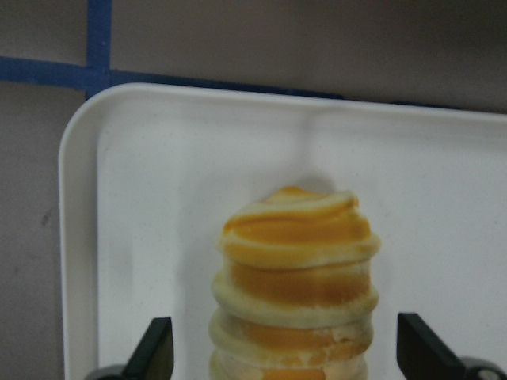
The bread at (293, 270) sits 4 centimetres from the gripper's fingertips.
